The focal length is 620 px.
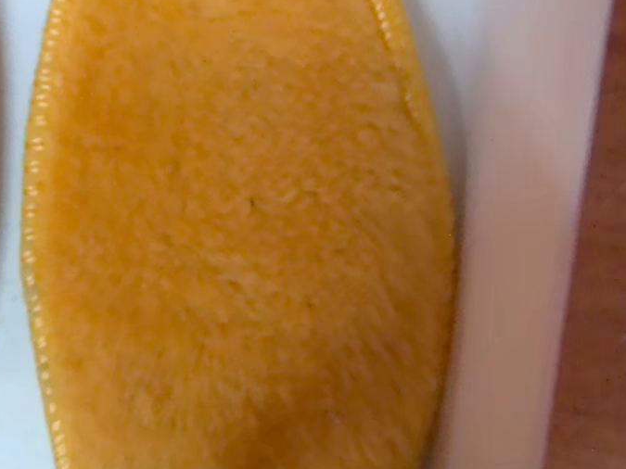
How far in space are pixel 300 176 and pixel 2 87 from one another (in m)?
0.065

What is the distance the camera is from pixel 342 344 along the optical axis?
112 mm

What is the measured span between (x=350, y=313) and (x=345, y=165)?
25 mm

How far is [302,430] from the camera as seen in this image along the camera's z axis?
112mm

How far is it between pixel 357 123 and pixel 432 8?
2.6cm

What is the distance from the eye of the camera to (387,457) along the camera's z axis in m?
0.114

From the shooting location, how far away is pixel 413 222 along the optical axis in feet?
0.374

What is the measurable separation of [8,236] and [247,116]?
56 mm

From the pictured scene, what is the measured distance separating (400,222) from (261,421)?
0.136 feet

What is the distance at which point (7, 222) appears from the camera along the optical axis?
124mm

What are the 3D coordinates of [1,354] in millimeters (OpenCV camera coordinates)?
(-66, 24, 124)

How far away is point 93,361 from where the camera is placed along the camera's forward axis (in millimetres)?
113

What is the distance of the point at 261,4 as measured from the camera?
11.3cm

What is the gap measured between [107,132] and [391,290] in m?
0.059

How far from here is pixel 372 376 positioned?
11.3 cm

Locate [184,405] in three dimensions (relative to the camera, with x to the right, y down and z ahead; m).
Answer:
(-0.024, 0.029, 0.112)

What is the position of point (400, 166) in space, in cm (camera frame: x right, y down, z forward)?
(1.5, -1.1, 11.4)

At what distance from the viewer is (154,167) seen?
113mm
